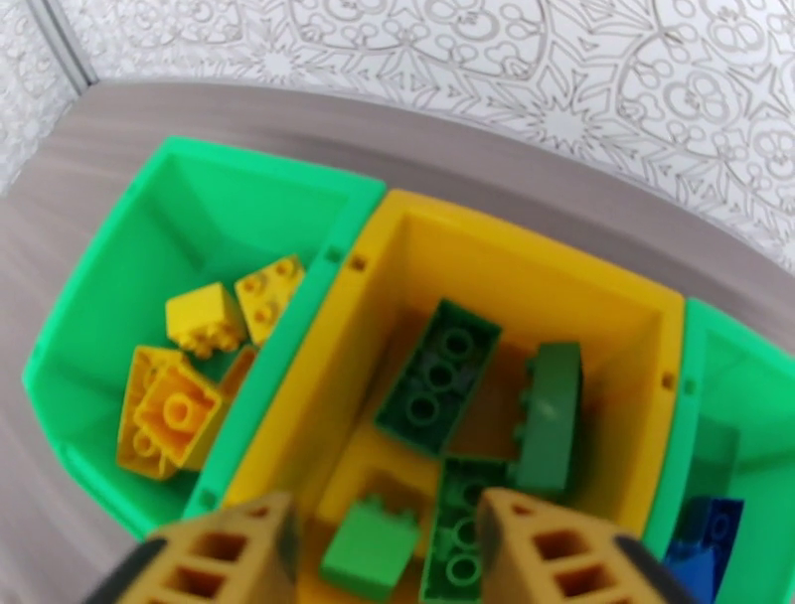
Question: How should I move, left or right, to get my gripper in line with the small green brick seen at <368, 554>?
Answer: Left

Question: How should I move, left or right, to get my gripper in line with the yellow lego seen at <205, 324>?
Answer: Left

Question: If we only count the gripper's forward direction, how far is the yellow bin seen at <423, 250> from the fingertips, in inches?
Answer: 3.7in

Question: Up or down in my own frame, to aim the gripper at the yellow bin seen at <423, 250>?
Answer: Up

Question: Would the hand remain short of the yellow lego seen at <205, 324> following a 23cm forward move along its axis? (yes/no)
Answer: No

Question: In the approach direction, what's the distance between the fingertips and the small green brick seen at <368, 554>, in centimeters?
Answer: 2.7cm

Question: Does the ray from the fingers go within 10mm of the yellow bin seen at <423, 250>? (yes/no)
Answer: No

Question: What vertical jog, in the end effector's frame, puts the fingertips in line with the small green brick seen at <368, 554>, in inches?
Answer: Down by 2.9in

